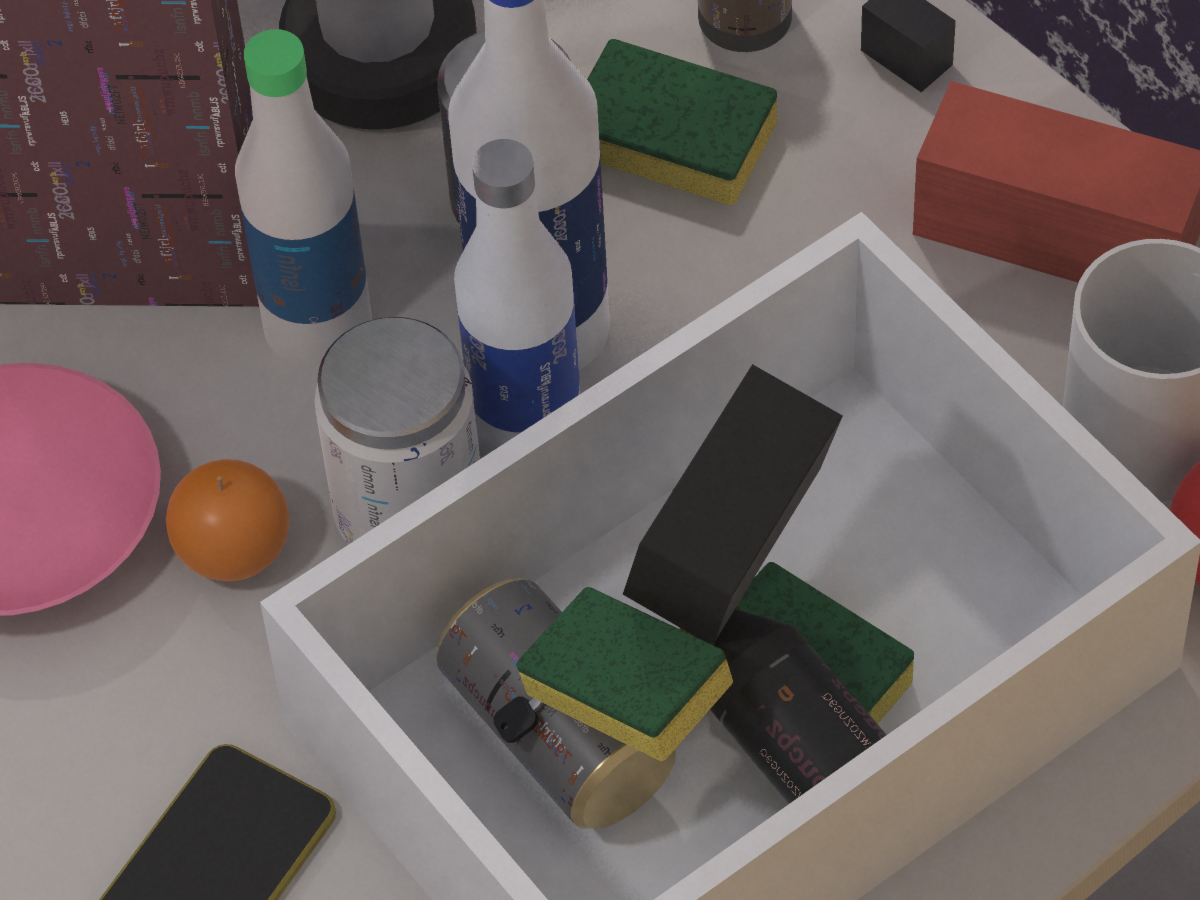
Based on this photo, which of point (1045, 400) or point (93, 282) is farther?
point (93, 282)

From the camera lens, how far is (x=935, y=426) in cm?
206.7

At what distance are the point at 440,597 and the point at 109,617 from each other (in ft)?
0.603

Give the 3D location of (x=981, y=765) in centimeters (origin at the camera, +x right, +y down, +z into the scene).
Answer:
(18.8, 15.5, 192.3)

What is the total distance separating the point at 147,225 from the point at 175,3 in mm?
187

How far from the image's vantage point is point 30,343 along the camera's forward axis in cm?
214.8

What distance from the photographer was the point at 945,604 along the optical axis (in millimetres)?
2030

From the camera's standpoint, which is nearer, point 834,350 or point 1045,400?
point 1045,400

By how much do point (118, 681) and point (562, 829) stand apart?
0.249 meters

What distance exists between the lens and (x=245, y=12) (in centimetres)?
227.5

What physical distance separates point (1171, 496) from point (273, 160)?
503mm

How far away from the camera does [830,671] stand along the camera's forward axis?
1929 mm

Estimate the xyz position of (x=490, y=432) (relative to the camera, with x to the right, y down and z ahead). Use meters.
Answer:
(-0.058, -0.009, 2.064)

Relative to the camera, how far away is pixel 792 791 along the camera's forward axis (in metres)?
1.909

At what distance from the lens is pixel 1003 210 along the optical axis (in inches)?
83.41

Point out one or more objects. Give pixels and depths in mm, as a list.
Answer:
- sponge (680, 121): 2181 mm
- bottle (298, 208): 2016 mm

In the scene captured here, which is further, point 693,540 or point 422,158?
point 422,158

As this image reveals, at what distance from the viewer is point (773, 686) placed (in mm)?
1911
